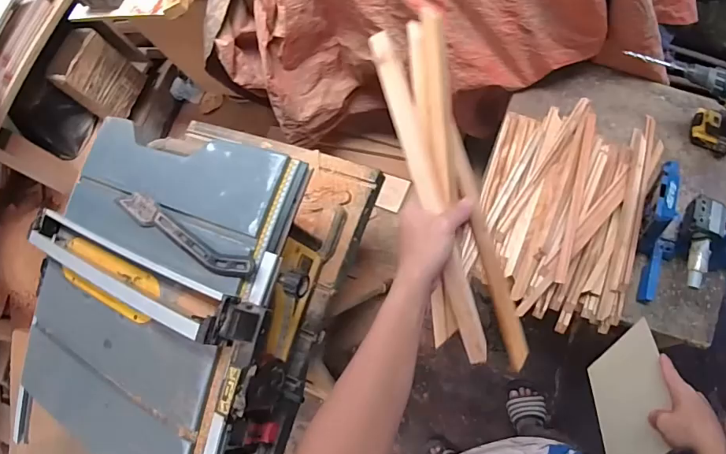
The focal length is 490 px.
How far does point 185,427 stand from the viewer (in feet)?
2.449

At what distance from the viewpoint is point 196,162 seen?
90.1 cm

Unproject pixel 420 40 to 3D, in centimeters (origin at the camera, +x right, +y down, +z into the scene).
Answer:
(6.0, -21.2, 51.9)

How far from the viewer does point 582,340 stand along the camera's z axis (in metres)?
1.401

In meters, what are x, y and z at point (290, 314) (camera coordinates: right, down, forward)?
(-0.160, 0.188, 1.040)

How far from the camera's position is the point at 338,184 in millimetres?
1161

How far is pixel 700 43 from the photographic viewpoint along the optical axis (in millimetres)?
1483

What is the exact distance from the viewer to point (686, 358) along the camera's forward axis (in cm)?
131.6

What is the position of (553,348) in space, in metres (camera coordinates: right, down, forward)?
(0.605, 0.393, 1.438)

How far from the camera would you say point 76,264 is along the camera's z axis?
0.853 meters

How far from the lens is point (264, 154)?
83.8cm

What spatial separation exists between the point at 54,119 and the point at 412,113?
206.7 centimetres

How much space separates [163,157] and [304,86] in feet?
1.687

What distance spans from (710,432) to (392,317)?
1.272ft

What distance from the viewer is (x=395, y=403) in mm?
439

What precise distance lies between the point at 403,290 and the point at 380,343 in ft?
0.211
